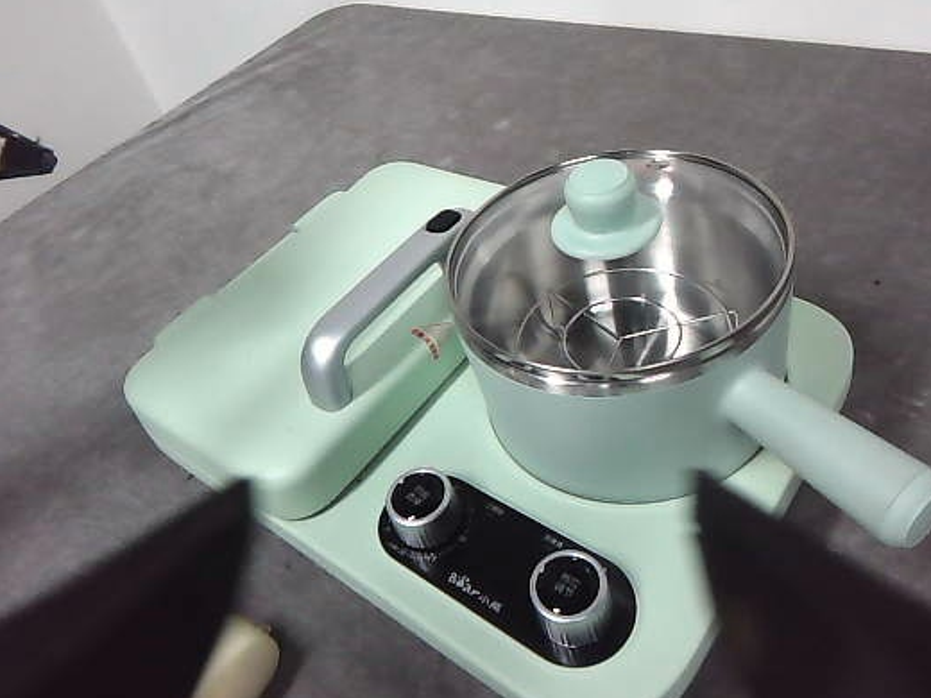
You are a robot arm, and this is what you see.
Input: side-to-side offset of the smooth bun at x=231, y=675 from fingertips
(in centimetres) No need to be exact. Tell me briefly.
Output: 11 cm to the left, roughly.
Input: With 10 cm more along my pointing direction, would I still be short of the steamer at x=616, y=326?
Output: yes
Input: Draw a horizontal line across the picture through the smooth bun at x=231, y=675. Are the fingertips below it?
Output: No.
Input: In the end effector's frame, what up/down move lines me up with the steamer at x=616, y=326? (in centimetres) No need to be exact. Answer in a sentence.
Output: It's 8 cm down.
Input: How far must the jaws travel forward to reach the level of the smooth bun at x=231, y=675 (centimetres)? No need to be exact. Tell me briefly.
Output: Approx. 19 cm.
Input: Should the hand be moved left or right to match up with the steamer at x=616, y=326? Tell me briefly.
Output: Right, that's it.
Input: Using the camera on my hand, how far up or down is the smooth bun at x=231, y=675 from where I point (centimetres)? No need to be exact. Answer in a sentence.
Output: Moving 23 cm down aligns it.
